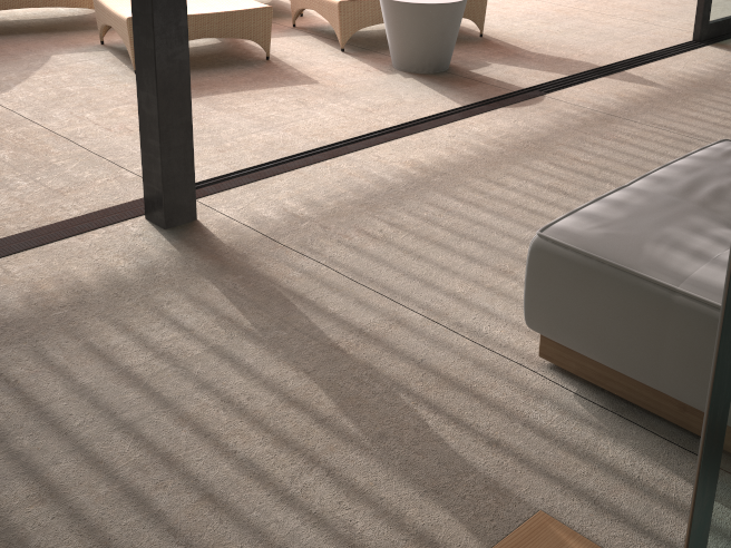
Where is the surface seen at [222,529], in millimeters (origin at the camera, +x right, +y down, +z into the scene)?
(-277, 495, 2040)

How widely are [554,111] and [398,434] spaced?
2587 mm

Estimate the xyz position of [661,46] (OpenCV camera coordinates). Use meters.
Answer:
(1.80, -1.38, 5.79)

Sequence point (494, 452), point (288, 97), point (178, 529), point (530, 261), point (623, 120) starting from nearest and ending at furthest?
point (178, 529), point (494, 452), point (530, 261), point (623, 120), point (288, 97)

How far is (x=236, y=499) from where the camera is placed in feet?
6.95

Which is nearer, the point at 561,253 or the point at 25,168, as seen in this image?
the point at 561,253

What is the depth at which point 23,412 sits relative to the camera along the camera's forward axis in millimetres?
2388

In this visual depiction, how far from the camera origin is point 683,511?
2072 mm

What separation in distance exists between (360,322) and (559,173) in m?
1.39

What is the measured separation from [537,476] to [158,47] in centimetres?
173

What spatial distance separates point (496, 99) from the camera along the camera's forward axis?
15.2 feet

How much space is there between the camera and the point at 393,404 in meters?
2.41

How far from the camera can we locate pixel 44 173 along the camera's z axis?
3775 mm

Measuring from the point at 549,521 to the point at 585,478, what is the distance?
17cm

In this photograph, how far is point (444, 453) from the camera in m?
2.25

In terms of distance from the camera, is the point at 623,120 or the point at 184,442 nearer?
the point at 184,442

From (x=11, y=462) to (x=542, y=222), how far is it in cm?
186

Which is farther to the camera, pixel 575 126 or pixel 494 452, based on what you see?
pixel 575 126

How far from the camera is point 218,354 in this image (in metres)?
2.61

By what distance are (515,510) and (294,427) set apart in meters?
0.55

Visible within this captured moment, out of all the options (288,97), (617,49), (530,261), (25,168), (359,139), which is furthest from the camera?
(617,49)

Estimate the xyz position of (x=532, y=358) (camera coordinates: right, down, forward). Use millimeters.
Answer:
(436, 219, 2596)

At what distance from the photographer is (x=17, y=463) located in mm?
2226
